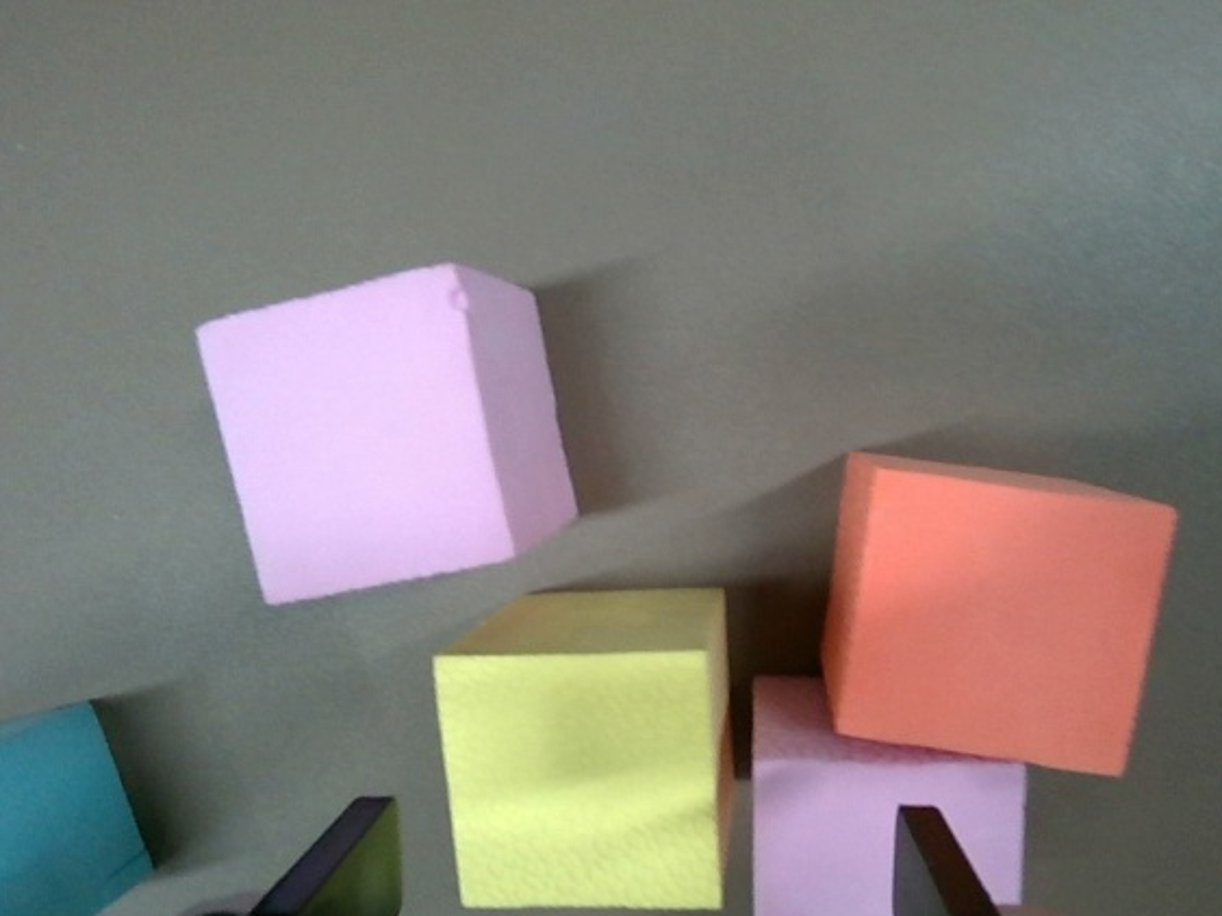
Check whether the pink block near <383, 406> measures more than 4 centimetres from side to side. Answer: yes
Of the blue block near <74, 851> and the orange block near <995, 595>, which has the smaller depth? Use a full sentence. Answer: In the depth comparison of the blue block near <74, 851> and the orange block near <995, 595>, the closer one is the orange block.
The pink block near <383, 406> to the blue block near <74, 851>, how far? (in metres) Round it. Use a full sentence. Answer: A straight line from the pink block near <383, 406> to the blue block near <74, 851> would be 0.18 metres long.
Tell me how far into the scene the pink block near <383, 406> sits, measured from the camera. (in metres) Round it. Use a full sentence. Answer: Measured from the camera, the pink block near <383, 406> is 0.18 metres away.
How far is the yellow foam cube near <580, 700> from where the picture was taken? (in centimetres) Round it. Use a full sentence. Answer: The yellow foam cube near <580, 700> lies at roughly 18 centimetres from the camera.
